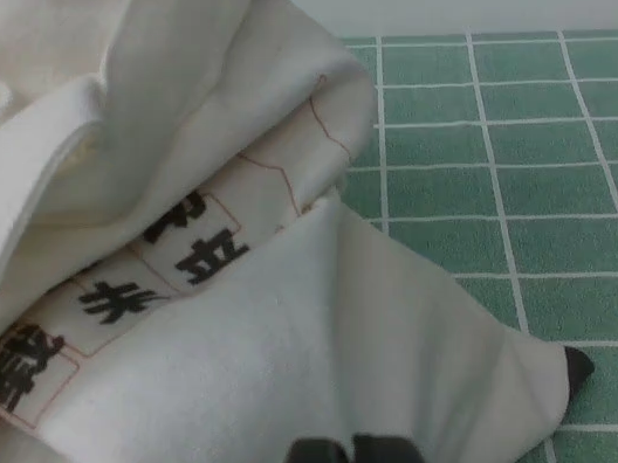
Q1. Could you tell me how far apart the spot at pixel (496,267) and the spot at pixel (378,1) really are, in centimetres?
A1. 20.8

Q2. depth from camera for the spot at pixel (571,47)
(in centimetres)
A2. 56.6

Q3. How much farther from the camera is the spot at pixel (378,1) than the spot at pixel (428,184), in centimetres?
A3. 10.4

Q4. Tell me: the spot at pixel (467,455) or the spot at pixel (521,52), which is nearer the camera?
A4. spot at pixel (467,455)

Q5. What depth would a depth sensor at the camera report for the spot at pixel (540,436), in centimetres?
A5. 34.3

